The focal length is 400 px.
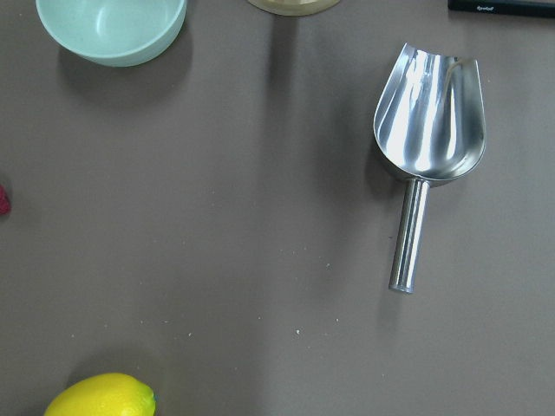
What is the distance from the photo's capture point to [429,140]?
35.9 centimetres

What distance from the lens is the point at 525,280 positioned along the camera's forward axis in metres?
0.363

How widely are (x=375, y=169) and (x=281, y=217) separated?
100 mm

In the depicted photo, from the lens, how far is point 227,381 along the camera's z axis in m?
0.355

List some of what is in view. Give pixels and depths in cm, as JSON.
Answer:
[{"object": "metal scoop", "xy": [425, 130], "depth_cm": 36.2}]

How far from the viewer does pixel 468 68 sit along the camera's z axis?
1.209 feet

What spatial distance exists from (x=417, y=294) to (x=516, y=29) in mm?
282

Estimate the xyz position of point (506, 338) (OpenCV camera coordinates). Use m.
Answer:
(0.203, 0.118, 0.356)

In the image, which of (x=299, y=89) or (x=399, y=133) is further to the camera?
(x=299, y=89)

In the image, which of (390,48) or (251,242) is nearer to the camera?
(251,242)

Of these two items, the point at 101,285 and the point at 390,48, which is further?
the point at 390,48

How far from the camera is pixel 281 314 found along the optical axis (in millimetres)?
363

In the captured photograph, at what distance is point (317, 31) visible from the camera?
40.3cm

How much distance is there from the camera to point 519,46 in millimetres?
397

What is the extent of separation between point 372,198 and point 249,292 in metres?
0.144

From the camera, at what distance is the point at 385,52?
1.306 feet

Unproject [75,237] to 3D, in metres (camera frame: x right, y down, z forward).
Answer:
(-0.191, 0.029, 0.376)

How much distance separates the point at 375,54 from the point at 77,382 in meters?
0.416
